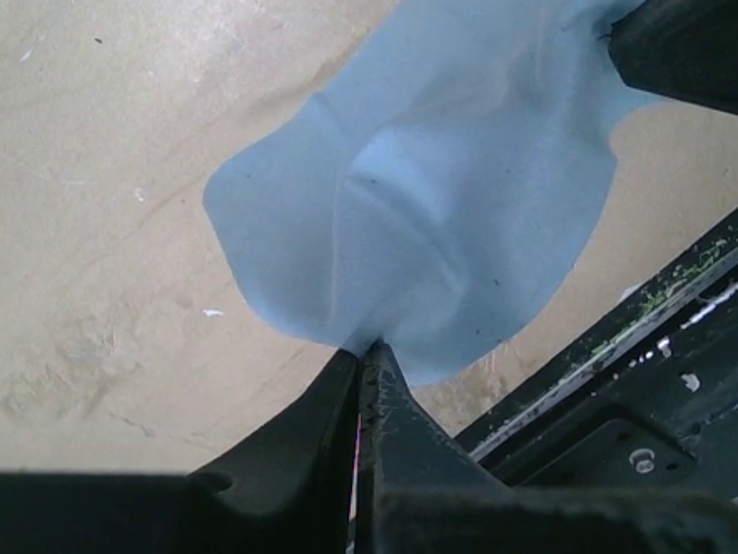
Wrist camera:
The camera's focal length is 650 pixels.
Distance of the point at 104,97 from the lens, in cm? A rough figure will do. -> 23 cm
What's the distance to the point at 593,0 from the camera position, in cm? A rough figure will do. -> 11 cm
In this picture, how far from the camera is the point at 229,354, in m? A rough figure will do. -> 0.31 m
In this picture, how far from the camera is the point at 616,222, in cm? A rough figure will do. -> 26 cm
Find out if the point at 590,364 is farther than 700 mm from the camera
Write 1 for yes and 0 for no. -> 0
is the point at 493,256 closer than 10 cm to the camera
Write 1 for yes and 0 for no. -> 0
